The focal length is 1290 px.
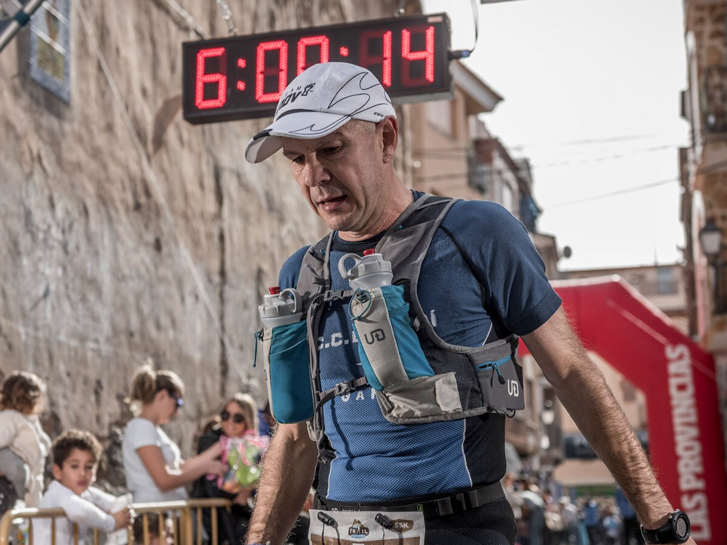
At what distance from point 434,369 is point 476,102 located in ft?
151

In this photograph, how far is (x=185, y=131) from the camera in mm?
13263

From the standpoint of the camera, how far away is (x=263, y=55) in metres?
7.84

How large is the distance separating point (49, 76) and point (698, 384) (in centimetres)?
1512

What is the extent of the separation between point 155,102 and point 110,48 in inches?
43.4

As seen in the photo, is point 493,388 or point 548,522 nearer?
point 493,388

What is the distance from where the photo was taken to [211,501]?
780 cm

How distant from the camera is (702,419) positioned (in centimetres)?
2183

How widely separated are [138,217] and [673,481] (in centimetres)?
1349

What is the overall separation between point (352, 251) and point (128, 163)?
352 inches

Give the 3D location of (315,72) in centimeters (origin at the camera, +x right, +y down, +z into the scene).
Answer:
(-10, -43, 278)

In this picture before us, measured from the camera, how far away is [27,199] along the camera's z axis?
9397mm

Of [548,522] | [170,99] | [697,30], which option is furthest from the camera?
[548,522]

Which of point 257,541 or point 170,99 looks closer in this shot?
point 257,541

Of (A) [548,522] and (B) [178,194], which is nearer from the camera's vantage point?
(B) [178,194]

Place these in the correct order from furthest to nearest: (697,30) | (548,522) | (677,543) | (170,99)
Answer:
(548,522)
(697,30)
(170,99)
(677,543)

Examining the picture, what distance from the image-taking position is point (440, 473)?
2.57 meters

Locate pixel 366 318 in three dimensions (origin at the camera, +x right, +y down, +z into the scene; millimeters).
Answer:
(5, 92, 2573)

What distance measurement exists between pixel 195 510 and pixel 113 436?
2.76m

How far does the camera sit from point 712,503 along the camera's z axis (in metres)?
21.8

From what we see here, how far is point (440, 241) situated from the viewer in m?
2.72

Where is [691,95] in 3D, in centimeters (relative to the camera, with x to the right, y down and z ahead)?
(933, -503, 3669)

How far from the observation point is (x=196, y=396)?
43.1 ft
